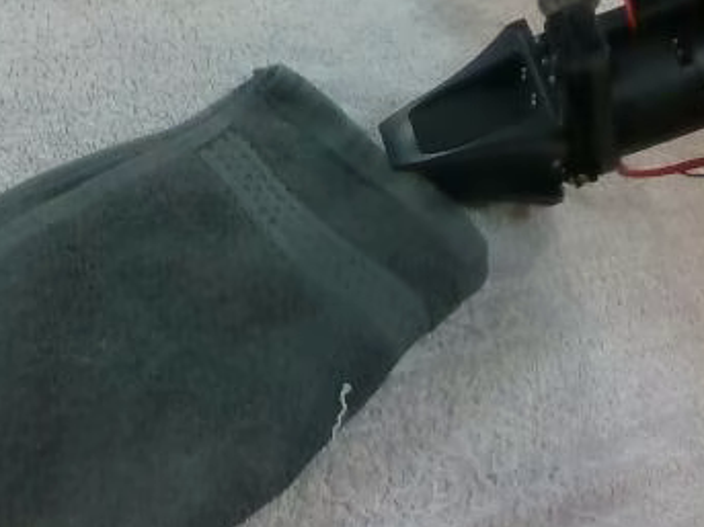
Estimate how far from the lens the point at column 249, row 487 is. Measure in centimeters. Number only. 38.0
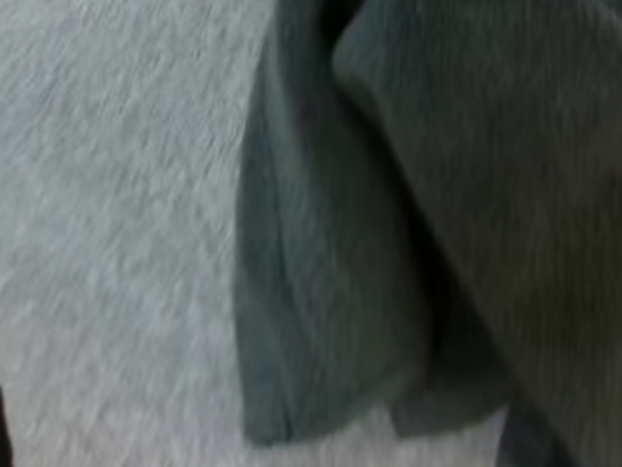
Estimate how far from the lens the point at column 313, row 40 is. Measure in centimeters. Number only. 34.1
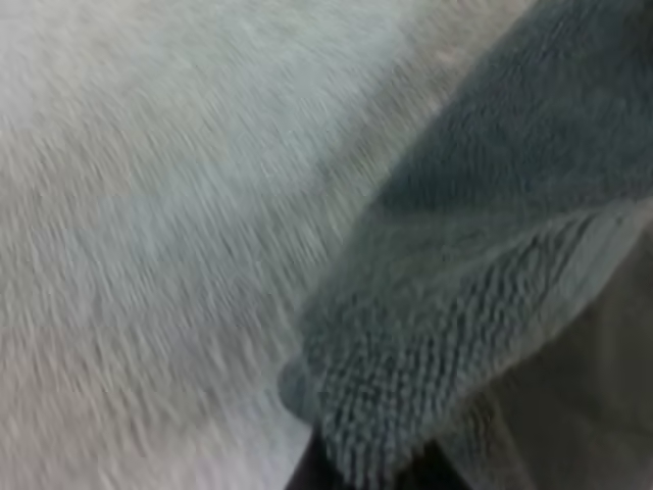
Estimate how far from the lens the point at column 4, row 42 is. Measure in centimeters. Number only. 20.3
